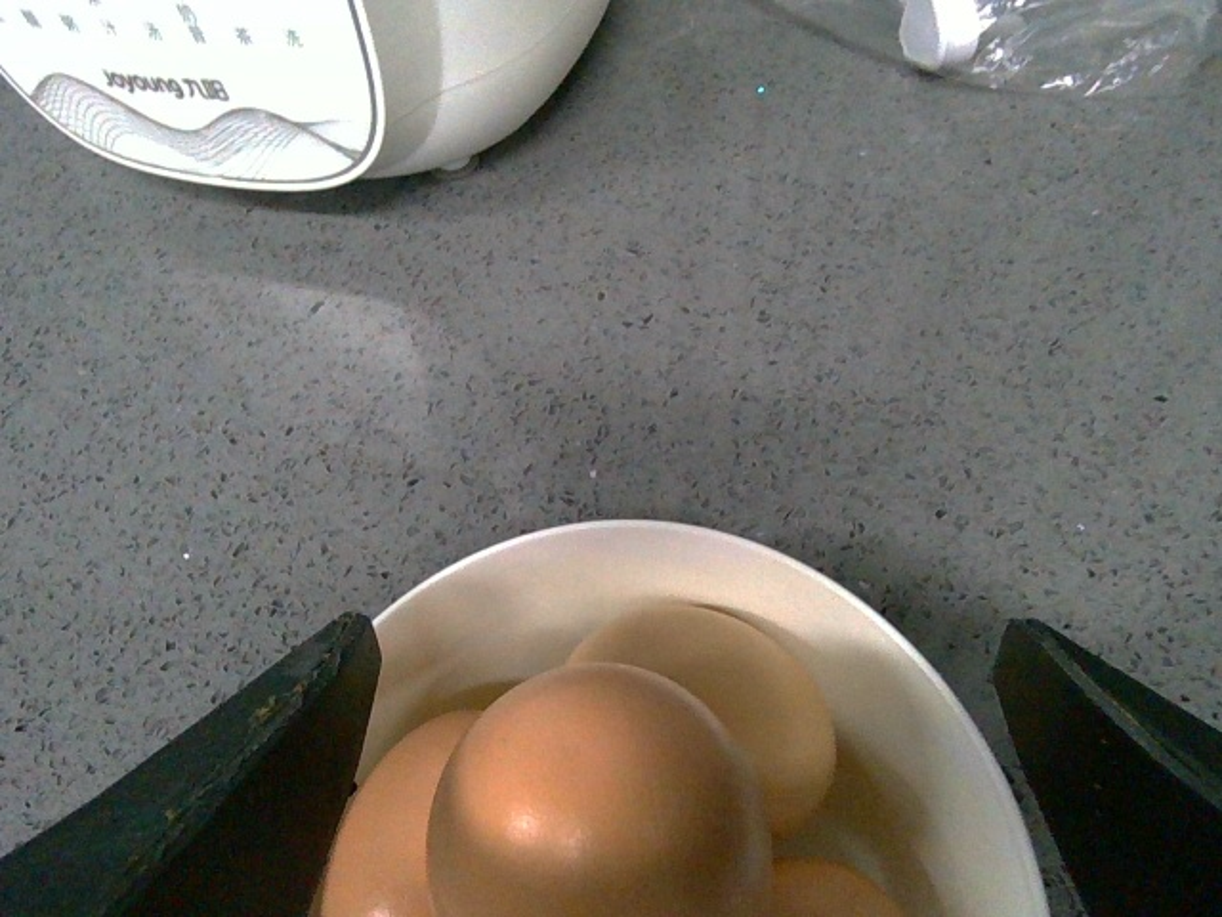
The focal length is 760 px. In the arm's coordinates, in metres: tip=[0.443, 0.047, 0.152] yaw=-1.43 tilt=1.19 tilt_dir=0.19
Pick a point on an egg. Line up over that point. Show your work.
Egg: pixel (600, 797)
Going straight down, the gripper lands at: (681, 710)
Error right in the image ≈ -0.008 m
Error up in the image ≈ -0.023 m
Image right, in the arm's axes = (cos(yaw), sin(yaw)) = (cos(-1.43), sin(-1.43)) = (0.140, -0.990)
Image up, in the arm's axes = (-sin(yaw), cos(yaw)) = (0.990, 0.140)
Move = error right × image right + error up × image up = -0.008 × (0.140, -0.990) + (-0.023) × (0.990, 0.140) = (-0.024, 0.005) m
New position = tip + move = (0.443, 0.047) + (-0.024, 0.005) = (0.419, 0.052) m
Length of the move = √((-0.024)² + 0.005²) = 0.025 m
Lined up before the move (within 0.02 m)? 0.025 ≥ 0.02, so no
